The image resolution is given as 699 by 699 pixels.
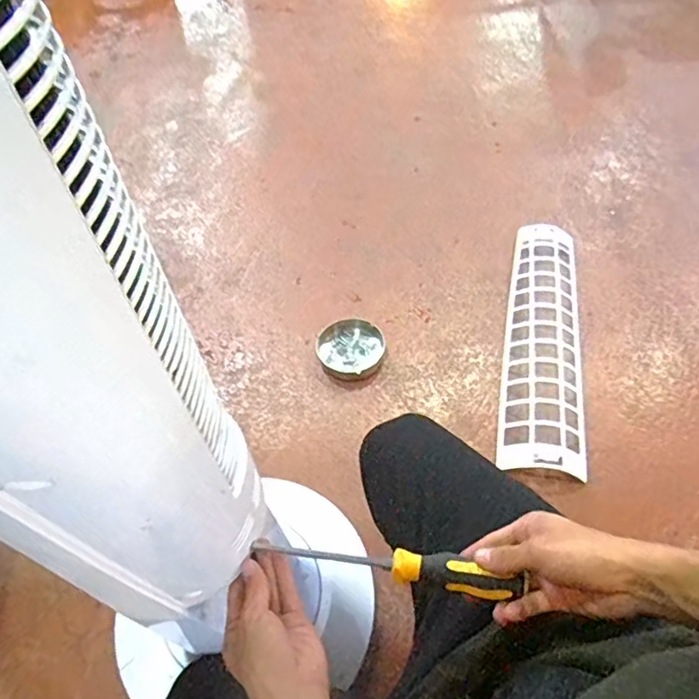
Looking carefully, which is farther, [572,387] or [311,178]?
[311,178]

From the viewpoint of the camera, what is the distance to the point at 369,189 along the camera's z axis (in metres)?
1.310

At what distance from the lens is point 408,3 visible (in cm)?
186.8

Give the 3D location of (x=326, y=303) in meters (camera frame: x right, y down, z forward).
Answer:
(-0.044, -0.089, 1.116)

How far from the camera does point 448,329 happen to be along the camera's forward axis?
1059 millimetres

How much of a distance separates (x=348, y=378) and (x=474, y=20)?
4.402 feet

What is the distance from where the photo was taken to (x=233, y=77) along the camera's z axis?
1623mm

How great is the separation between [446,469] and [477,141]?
39.33 inches

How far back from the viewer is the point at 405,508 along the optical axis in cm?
63.8

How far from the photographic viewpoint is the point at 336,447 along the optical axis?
92.0 centimetres

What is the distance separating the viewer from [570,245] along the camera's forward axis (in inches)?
44.50

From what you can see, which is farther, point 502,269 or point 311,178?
point 311,178

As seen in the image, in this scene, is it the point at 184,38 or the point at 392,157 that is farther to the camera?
the point at 184,38

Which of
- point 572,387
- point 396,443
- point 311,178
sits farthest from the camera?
point 311,178

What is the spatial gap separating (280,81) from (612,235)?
0.985m

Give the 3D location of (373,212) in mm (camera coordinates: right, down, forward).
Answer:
(53, -299, 1253)

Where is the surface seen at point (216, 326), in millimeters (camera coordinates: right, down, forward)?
(-252, -45, 1090)

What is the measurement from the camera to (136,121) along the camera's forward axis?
1.514 m

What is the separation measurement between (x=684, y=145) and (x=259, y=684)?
1.447 m

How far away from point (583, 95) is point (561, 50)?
23.5cm

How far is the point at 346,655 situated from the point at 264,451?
334 millimetres

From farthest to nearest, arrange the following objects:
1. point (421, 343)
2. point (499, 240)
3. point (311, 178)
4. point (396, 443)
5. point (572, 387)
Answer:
1. point (311, 178)
2. point (499, 240)
3. point (421, 343)
4. point (572, 387)
5. point (396, 443)

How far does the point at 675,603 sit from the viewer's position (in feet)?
1.294
